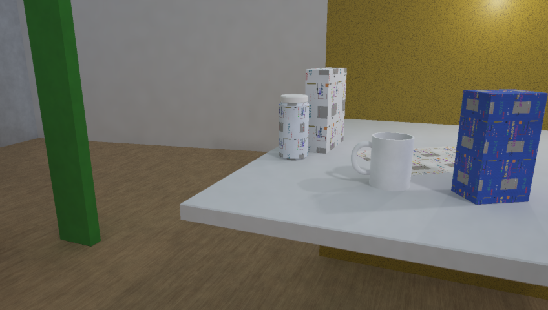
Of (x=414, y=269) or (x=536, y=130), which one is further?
(x=414, y=269)

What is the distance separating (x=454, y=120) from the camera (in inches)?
52.23

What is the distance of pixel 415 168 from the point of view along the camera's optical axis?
81.7cm

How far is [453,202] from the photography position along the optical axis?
2.055ft

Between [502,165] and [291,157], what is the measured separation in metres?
0.42

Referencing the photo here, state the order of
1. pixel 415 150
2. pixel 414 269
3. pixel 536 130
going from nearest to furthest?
1. pixel 536 130
2. pixel 415 150
3. pixel 414 269

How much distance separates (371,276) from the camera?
58.78 inches

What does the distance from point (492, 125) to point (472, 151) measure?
0.180 ft

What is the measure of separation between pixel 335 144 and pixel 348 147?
1.36 inches

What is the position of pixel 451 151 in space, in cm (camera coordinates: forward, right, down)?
(96.2, 44.8, -0.9)

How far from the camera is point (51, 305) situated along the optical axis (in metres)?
1.32

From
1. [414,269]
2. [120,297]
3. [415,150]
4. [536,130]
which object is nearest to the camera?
[536,130]

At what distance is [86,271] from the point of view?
5.016 feet

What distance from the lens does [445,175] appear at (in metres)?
0.77

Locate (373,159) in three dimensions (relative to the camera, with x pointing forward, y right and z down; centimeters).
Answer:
(69.1, 18.1, 0.8)

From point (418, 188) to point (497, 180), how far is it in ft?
0.42

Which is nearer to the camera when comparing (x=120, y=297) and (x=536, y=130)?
(x=536, y=130)

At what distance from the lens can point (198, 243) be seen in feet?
5.78

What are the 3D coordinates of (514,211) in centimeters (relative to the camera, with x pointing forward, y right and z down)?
(59.0, 37.3, 8.8)

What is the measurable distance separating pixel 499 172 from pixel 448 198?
0.288 ft

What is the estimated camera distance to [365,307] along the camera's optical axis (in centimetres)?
130.9

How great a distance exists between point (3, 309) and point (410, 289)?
1437 mm
